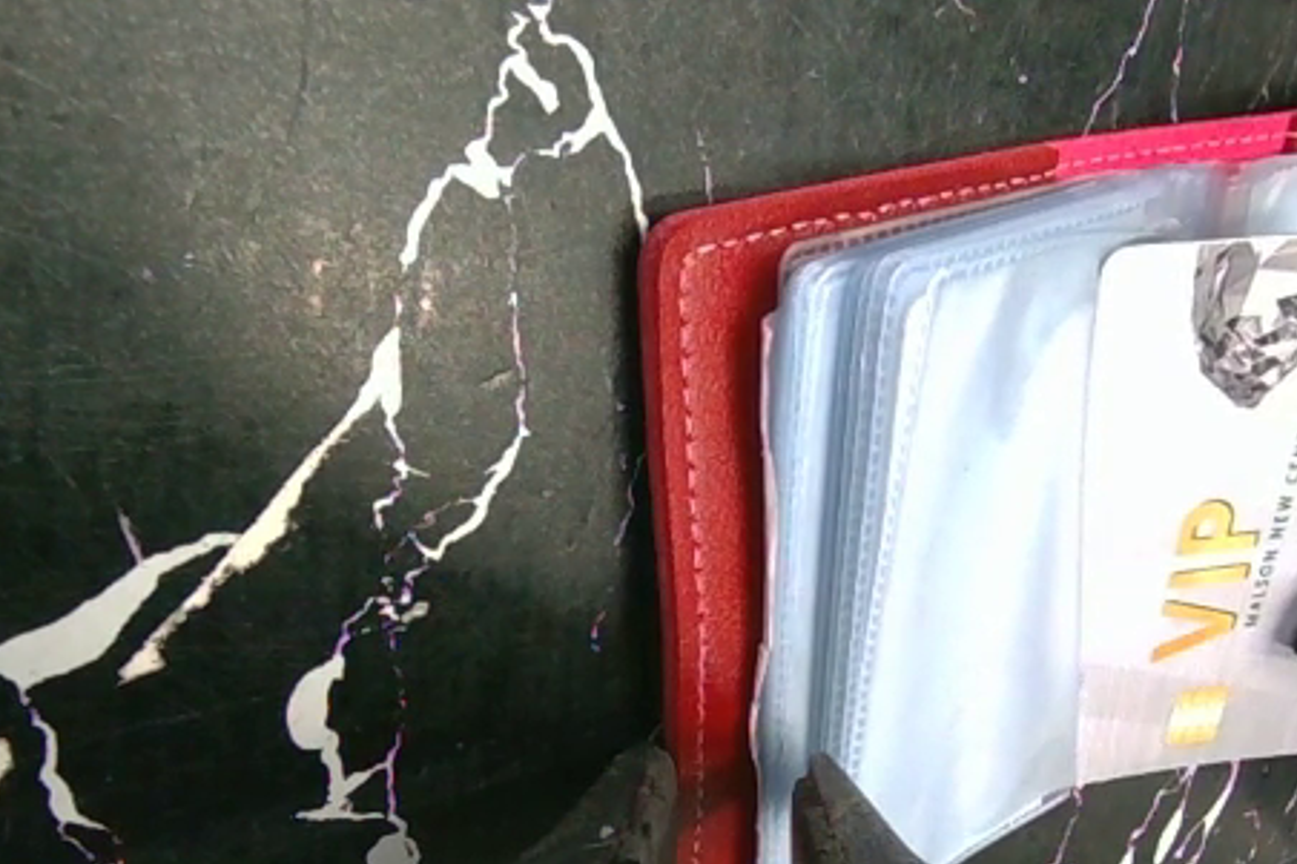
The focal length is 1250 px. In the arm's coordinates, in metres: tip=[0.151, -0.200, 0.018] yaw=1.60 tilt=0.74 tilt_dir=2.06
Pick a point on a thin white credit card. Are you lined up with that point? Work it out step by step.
Thin white credit card: pixel (1289, 348)
Going straight down, the gripper lands at: (726, 765)
Offset right in the image ~ 0.075 m
Offset up in the image ~ 0.041 m
Image right, in the arm's axes = (cos(yaw), sin(yaw)) = (cos(1.60), sin(1.60)) = (-0.029, 1.000)
Image up, in the arm's axes = (-sin(yaw), cos(yaw)) = (-1.000, -0.029)
Move = offset right * image right + offset up * image up = 0.075 * (-0.029, 1.000) + 0.041 * (-1.000, -0.029) = (-0.043, 0.074) m
New position = tip + move = (0.151, -0.200) + (-0.043, 0.074) = (0.108, -0.126) m
Length of the move = sqrt((-0.043)**2 + 0.074**2) = 0.086 m
Lined up (within 0.02 m)? 0.086 >= 0.02, so no
